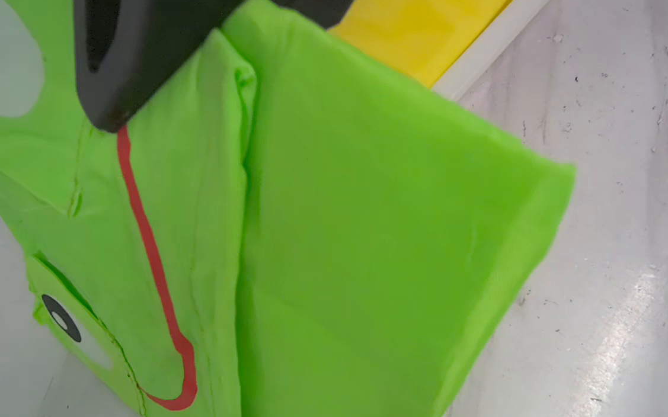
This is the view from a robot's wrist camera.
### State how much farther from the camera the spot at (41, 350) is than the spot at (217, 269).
15.5 centimetres

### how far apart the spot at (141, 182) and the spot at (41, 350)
21.2 centimetres

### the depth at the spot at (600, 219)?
25.6 centimetres

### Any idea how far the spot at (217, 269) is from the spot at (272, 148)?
3.7 centimetres

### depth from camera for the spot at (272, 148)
9.2 centimetres

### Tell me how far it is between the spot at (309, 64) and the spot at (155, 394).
15.5 centimetres

